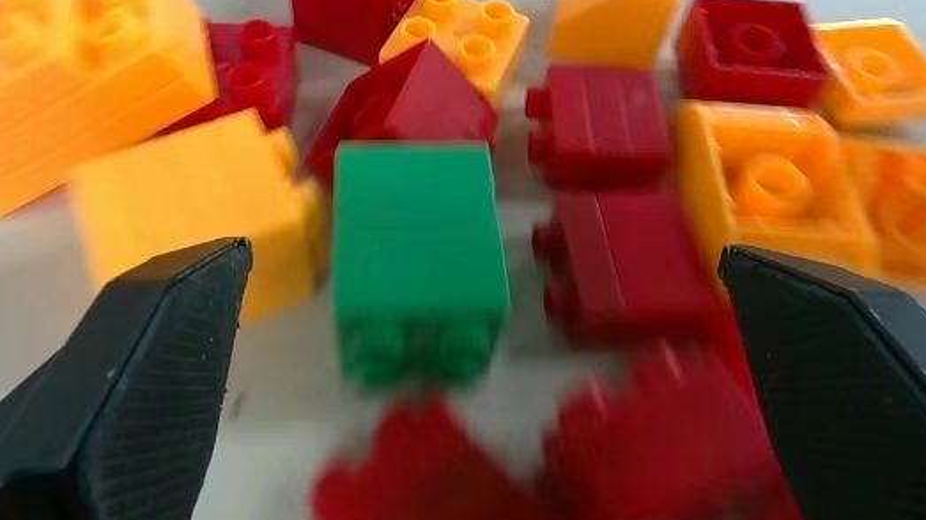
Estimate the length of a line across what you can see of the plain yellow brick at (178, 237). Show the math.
Actual size ≈ 4.5 cm
Endpoints: (89, 267), (319, 191)
Apparent size = √((319 - 89)² + (267 - 191)²) = 242 px
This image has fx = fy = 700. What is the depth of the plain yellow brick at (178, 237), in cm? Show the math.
Distance = focal length · actual size / apparent size = 700 · 4.5 / 242 = 13.0 cm
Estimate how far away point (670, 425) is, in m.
0.12
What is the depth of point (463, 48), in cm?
17.5
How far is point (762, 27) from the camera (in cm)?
18.0
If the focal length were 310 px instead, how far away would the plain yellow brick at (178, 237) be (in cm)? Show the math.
Distance = focal length · actual size / apparent size = 310 · 4.5 / 242 = 5.8 cm
